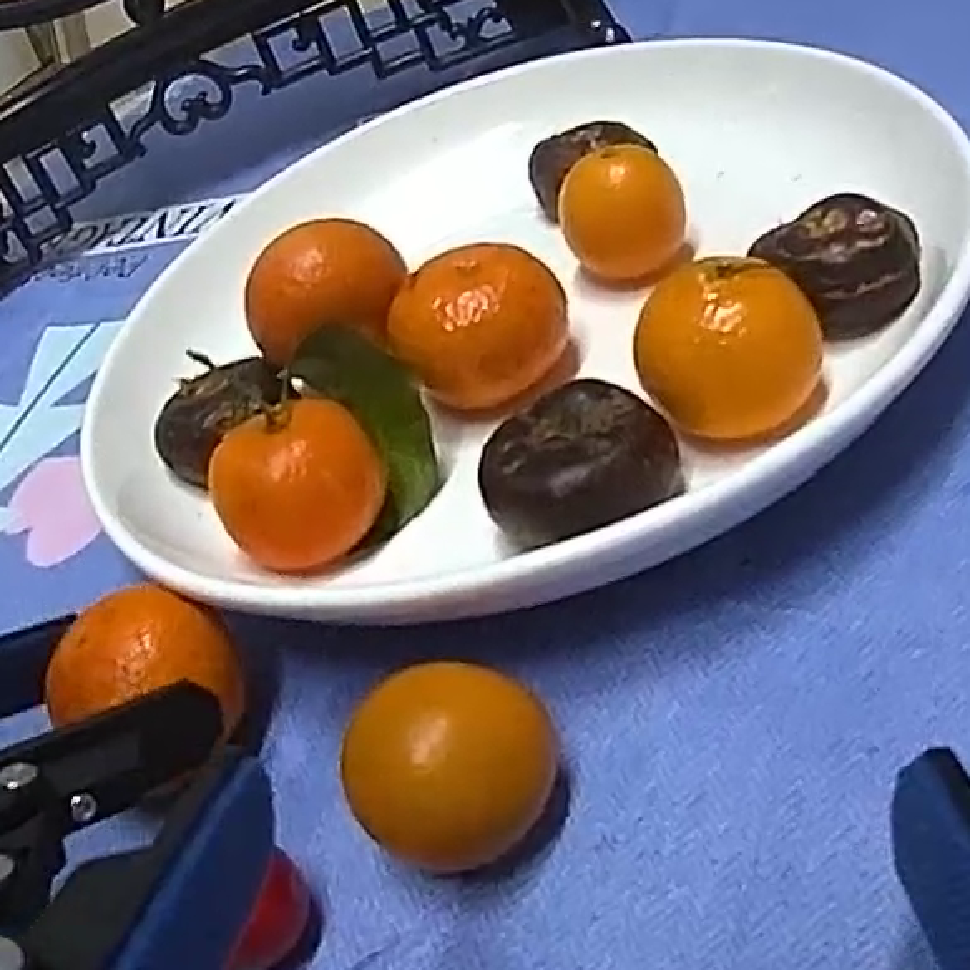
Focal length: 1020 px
* **estimated width of the orange fruit near (729,347):** 4.0 cm.
* **the dark brown chestnut-like fruit near (582,452) depth value:** 20.1 cm.
